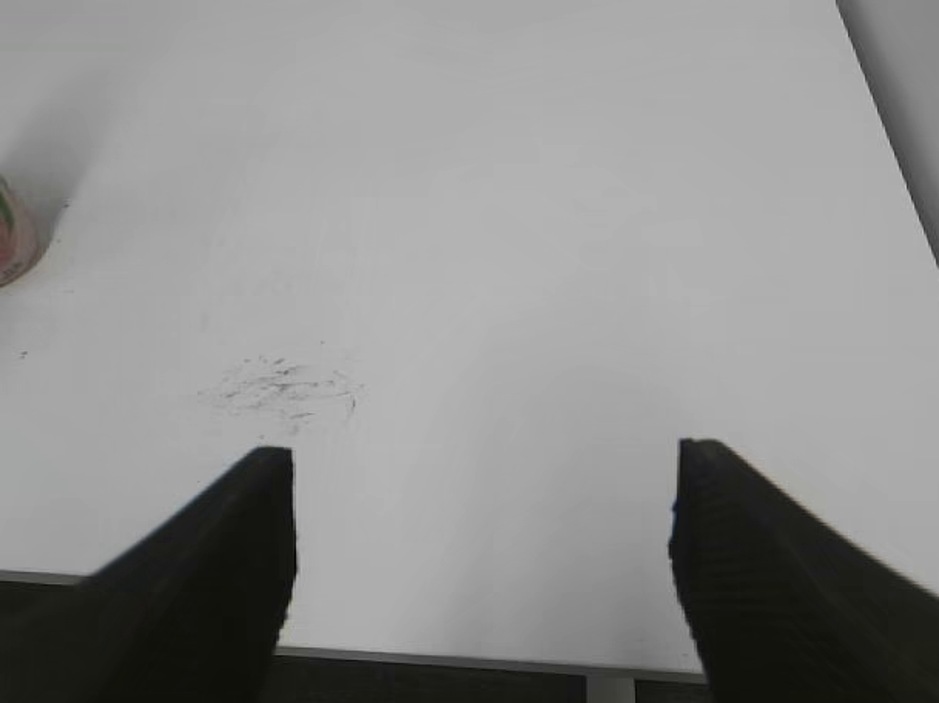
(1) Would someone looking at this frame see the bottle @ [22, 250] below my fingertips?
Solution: No
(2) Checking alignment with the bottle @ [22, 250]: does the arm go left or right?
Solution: Left
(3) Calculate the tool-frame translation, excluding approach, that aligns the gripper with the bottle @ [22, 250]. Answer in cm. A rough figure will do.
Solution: 26 centimetres left, then 6 centimetres down
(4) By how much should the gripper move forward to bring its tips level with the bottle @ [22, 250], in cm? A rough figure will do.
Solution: 32 centimetres
